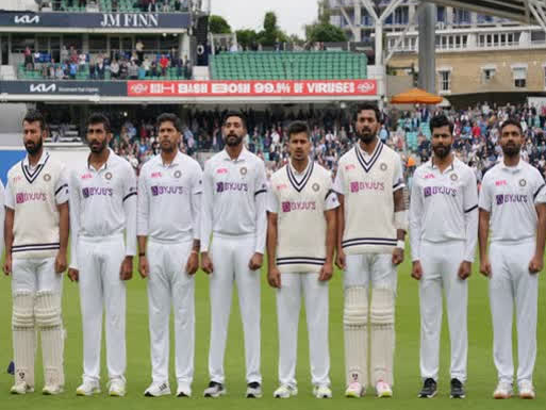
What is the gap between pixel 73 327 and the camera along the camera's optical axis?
1600 centimetres

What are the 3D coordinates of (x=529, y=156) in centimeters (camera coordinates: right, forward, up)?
(1024, 4870, 195)

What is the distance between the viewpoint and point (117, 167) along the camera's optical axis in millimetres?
10437

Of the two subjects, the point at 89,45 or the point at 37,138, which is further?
the point at 89,45

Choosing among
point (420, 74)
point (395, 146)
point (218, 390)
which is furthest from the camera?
point (420, 74)

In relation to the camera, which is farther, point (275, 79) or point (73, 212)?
point (275, 79)

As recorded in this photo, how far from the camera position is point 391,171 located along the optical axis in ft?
33.8

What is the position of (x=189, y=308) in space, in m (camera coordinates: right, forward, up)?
(-0.71, 10.32, -0.88)

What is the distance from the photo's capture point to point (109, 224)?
1034cm

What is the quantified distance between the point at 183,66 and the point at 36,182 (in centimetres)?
4731

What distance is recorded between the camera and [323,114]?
5856 centimetres

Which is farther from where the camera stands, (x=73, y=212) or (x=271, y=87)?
(x=271, y=87)

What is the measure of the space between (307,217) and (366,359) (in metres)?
1.29

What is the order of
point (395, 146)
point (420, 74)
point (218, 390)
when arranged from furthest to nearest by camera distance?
point (420, 74) → point (395, 146) → point (218, 390)

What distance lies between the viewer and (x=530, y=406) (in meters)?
9.40

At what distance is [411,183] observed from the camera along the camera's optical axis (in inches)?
417

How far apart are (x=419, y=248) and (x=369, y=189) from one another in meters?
0.67

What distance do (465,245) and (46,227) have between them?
3.60m

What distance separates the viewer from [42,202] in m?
10.5

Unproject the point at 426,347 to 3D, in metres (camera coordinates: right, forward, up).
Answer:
(1.27, 10.10, -1.19)

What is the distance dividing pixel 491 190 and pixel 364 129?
121 centimetres

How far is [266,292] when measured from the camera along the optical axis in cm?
2053

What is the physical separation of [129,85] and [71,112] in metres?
4.27
